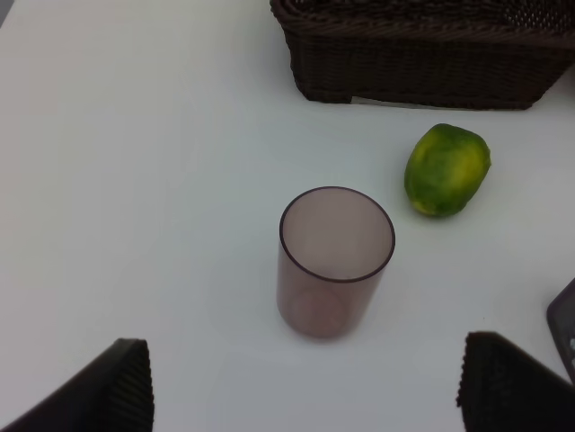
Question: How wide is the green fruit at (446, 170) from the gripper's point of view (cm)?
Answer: 6.1 centimeters

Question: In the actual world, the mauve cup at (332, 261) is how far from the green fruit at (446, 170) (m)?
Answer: 0.122 meters

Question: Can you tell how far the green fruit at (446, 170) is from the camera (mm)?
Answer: 428 millimeters

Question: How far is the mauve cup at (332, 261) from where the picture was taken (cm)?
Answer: 38.7 centimeters

